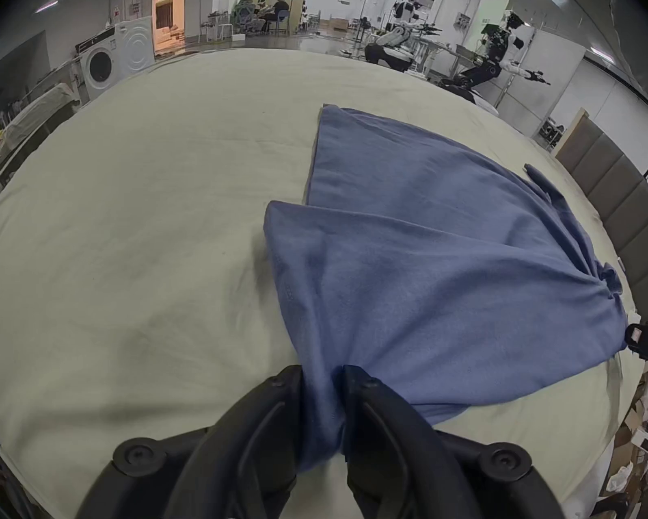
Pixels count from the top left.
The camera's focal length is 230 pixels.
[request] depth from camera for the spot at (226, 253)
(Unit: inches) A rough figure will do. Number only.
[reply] 5
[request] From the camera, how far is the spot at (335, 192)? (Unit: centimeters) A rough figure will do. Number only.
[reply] 18
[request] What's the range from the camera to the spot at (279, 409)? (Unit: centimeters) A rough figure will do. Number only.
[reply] 8
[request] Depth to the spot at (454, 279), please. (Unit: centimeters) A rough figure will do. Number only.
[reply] 16
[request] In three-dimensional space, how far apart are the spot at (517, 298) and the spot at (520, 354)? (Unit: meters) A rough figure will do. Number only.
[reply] 0.06
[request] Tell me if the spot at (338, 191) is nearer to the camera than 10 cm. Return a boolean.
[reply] False
